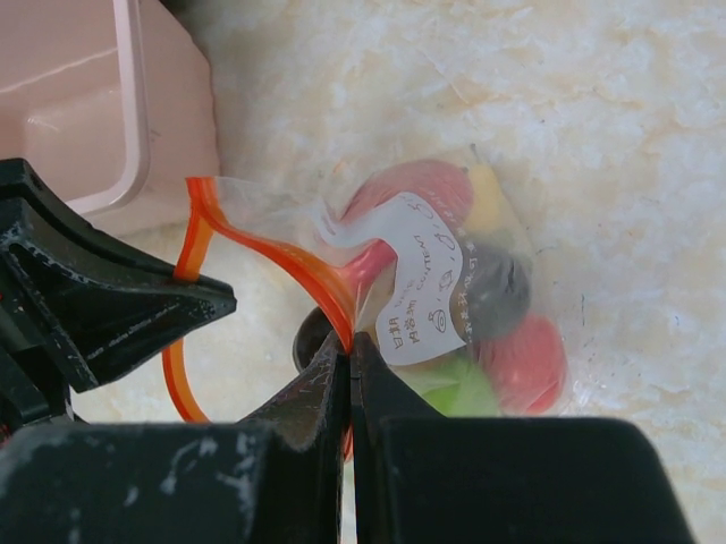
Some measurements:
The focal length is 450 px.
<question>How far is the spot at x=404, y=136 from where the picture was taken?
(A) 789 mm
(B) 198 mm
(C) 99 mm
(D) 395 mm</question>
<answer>D</answer>
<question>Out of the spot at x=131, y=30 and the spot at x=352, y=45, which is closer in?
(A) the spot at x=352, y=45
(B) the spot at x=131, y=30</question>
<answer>B</answer>
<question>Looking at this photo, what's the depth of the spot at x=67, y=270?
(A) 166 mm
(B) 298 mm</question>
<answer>A</answer>
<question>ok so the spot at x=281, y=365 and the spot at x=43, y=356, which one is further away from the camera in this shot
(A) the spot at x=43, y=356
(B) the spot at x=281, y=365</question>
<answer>B</answer>
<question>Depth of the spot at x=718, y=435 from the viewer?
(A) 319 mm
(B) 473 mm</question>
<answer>A</answer>
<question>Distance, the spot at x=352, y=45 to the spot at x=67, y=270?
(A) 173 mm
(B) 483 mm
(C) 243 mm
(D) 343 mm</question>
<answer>D</answer>
